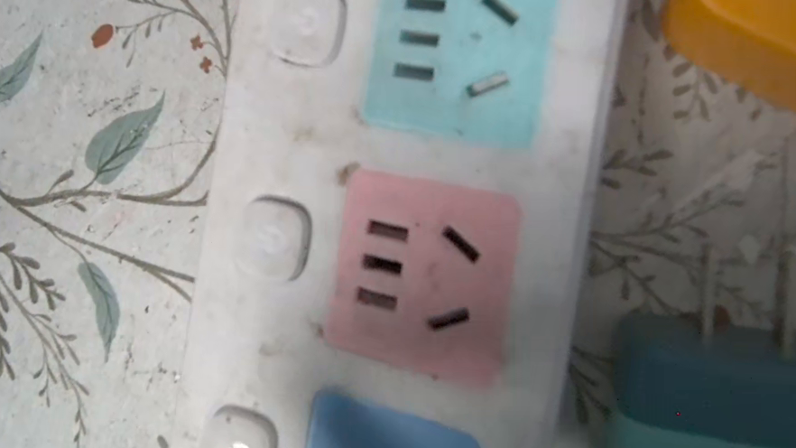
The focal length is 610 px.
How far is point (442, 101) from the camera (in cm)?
11.7
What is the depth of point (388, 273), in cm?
11.9
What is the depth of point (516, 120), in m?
0.112
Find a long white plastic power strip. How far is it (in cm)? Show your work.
Location: (298, 141)
Endpoints: (223, 116), (595, 177)
Size in the image = sqrt((595 - 223)**2 + (177 - 116)**2) = 377 px
Actual size ~ 7.6 cm
Depth = focal length * actual size / size in the image = 610 * 7.6 / 377 = 12.3 cm
